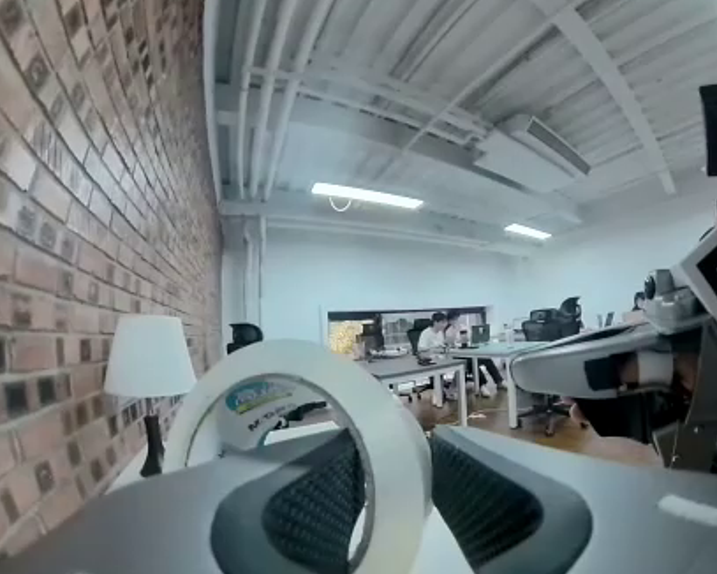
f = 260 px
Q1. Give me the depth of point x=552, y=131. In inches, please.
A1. 75.6 inches

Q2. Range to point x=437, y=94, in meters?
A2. 1.947 meters

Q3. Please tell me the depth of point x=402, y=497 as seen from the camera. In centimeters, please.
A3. 7.7 centimeters

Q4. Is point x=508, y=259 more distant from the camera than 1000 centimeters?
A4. Nope

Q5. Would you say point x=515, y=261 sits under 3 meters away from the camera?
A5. Nope

